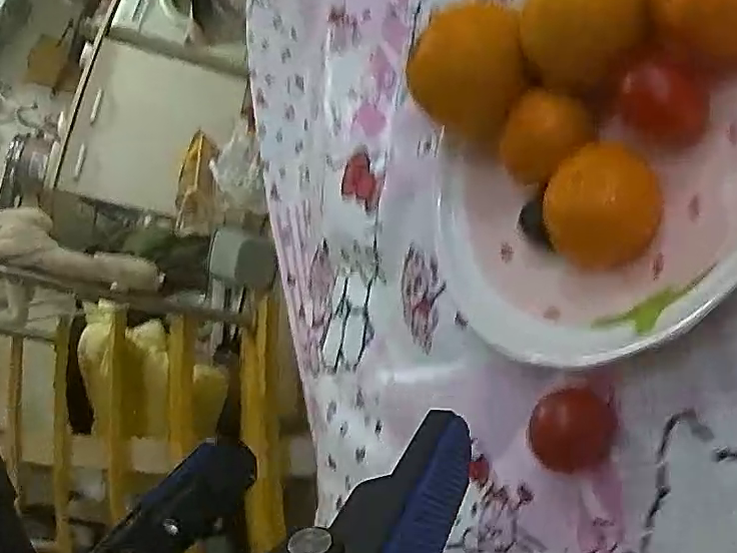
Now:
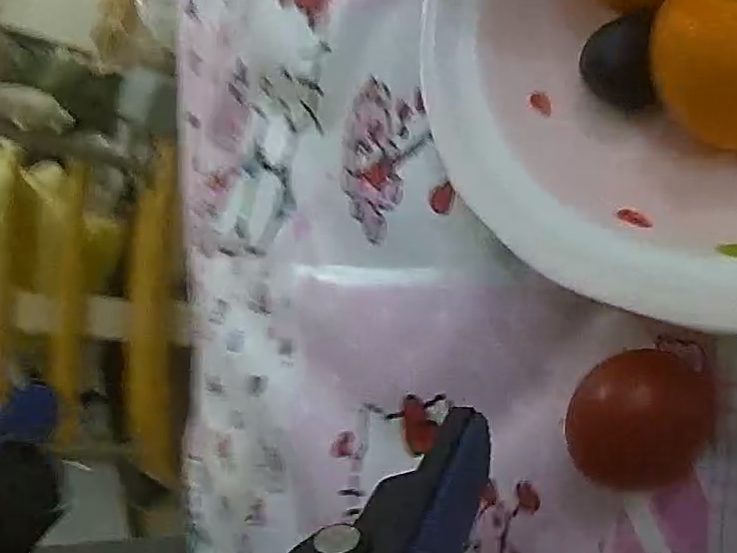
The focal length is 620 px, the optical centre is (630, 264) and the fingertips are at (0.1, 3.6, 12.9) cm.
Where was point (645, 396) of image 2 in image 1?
[566, 417]
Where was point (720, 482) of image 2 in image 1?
[624, 464]
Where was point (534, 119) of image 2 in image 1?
[502, 262]
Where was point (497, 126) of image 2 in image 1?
[480, 270]
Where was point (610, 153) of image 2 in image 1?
[545, 274]
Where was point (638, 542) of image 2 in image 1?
[588, 512]
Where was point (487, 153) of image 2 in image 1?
[475, 288]
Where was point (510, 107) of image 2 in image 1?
[487, 256]
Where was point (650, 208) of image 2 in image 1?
[561, 307]
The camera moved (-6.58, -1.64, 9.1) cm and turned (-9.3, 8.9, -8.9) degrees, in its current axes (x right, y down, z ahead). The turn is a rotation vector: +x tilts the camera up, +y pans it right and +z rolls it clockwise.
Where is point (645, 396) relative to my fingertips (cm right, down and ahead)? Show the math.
In image 1: (566, 417)
Lens distortion: small
Without the rotation = (566, 417) rotated by (9.3, -8.9, 8.9) degrees = (454, 298)
Parallax in x = 454 − 645 = -191 px
Pixels from centre = 454 − 630 = -176 px
Depth = (focal length × move right − pixels from centre × move ahead) / parallax = (620 × (-6.58) − (-176) × 9.1) / (-191) = (-4079.6 − (-1601.6)) / (-191) = -2478 / (-191) = 13.0 cm
Right of the camera = (x − centre x) × depth / focal length = (645 − 630) × 13.0 / 620 = 0.3 cm
Down from the camera = (y − centre y) × depth / focal length = (396 − 264) × 13.0 / 620 = 2.8 cm
Offset = (right, down, depth) − fingertips = (0.3, 2.8, 13.0) − (0.1, 3.6, 12.9) = (0.2, -0.8, 0.1) cm
If I closed now, would that point be between the fingertips? yes
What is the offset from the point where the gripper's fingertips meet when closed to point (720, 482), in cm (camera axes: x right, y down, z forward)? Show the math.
In image 1: (624, 464)
Lens distortion: small
Without the rotation = (624, 464) rotated by (9.3, -8.9, 8.9) degrees = (506, 350)
Parallax in x = 506 − 720 = -214 px
Pixels from centre = 506 − 630 = -124 px
Depth = (focal length × move right − pixels from centre × move ahead) / parallax = (620 × (-6.58) − (-124) × 9.1) / (-214) = (-4079.6 − (-1128.4)) / (-214) = -2951.2 / (-214) = 13.8 cm
Right of the camera ≈ 2.1 cm
Down from the camera ≈ 5.1 cm
Offset = (right, down, depth) − fingertips = (2.1, 5.1, 13.8) − (0.1, 3.6, 12.9) = (2.0, 1.5, 0.9) cm
If I closed now, would that point be between the fingertips? maybe
